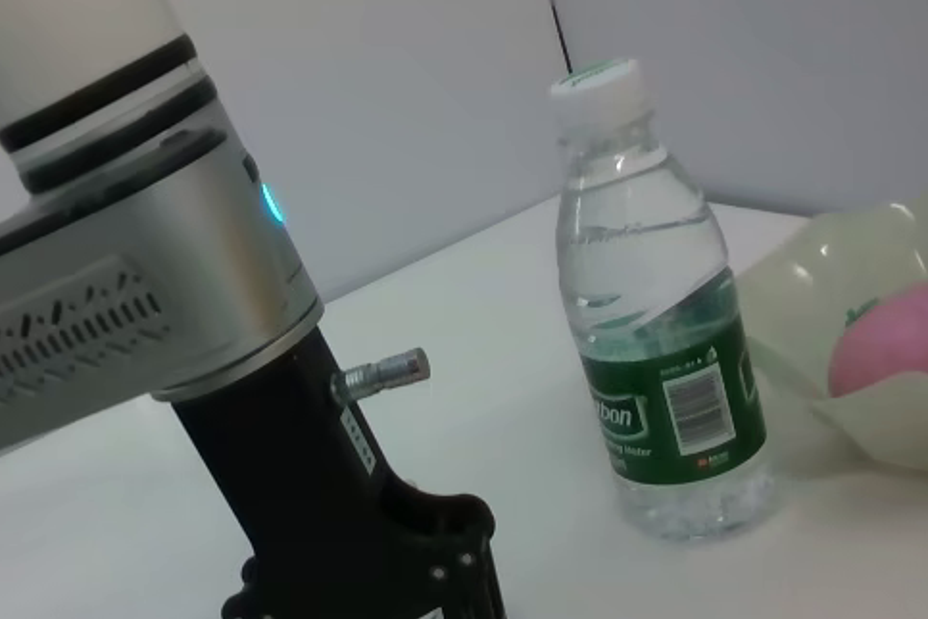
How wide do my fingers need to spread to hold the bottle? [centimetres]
Roughly 5.9 cm.
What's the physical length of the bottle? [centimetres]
Somewhere around 17.9 cm.
